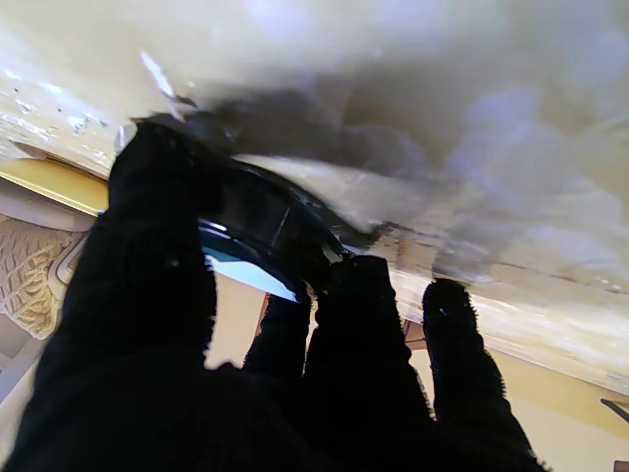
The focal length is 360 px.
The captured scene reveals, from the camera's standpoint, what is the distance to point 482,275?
0.12 m

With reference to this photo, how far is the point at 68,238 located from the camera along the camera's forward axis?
0.62 meters

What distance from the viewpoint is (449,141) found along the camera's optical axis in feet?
0.19

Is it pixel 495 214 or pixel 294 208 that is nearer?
pixel 495 214

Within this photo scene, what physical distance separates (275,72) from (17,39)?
0.07m

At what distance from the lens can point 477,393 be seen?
0.379 feet

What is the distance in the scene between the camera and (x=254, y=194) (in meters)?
0.10

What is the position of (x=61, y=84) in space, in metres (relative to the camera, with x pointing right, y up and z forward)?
(-0.067, 0.040, 0.095)

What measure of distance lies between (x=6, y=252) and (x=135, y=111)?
0.70 meters

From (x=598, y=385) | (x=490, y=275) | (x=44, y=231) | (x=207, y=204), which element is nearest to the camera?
(x=207, y=204)

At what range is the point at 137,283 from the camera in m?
0.07

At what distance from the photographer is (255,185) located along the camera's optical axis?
100mm

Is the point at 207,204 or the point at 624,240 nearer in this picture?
the point at 624,240

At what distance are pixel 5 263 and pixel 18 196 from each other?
0.16 metres

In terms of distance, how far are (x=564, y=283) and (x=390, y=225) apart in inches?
2.04

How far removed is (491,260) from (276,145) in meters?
0.07

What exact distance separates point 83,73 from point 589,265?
12.6cm

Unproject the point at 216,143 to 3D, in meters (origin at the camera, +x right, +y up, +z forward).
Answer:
(-0.025, 0.024, 0.093)

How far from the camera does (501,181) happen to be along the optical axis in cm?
6.3

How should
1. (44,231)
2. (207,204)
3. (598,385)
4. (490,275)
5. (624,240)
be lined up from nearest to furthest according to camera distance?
(624,240) < (207,204) < (490,275) < (598,385) < (44,231)

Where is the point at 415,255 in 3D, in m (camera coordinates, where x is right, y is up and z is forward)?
(0.037, -0.007, 0.130)

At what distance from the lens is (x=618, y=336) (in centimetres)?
13.4

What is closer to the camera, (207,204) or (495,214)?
(495,214)
